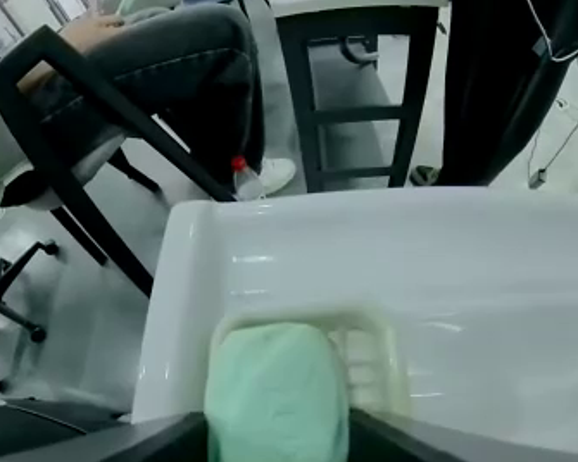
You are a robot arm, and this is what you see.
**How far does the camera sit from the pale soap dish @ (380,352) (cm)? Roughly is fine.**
10 cm

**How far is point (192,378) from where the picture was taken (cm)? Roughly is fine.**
10 cm

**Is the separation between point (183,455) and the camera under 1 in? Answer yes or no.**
no

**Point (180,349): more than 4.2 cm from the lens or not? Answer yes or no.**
yes

